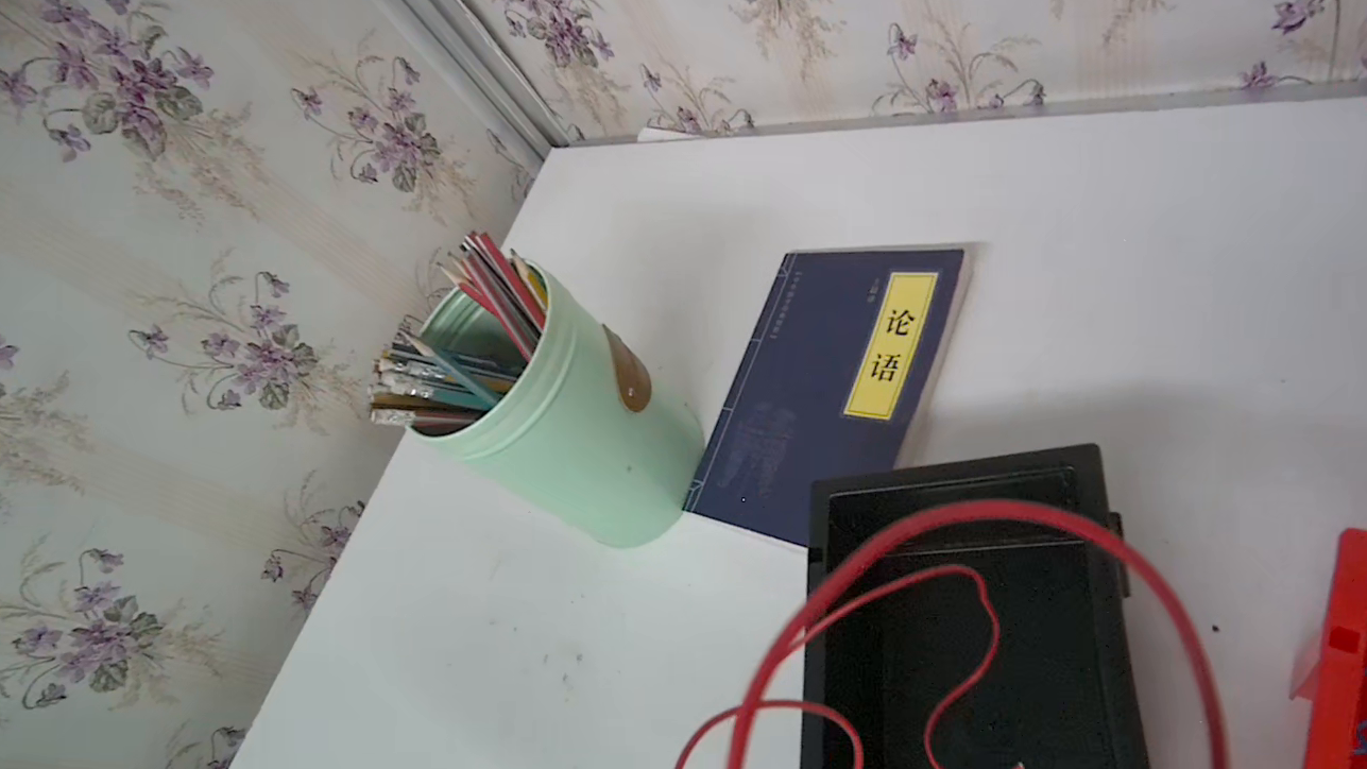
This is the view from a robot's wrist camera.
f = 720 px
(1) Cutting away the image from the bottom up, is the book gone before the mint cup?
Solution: no
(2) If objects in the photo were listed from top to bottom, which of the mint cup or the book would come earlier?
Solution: the book
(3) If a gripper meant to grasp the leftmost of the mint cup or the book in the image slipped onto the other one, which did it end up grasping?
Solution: the book
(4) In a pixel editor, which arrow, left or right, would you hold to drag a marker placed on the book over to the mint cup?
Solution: left
